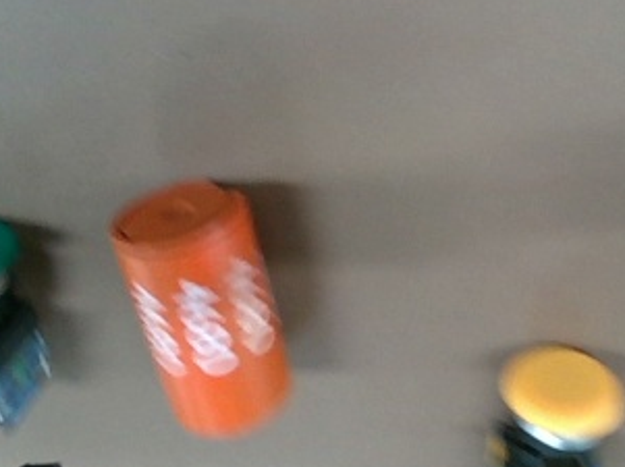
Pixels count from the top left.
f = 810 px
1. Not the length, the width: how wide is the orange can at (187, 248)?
The real-world width of the orange can at (187, 248) is close to 44 mm.
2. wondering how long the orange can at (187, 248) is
The physical length of the orange can at (187, 248) comes to roughly 89 mm.
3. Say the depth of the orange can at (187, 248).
Relative to the camera, the orange can at (187, 248) sits at a depth of 253 mm.
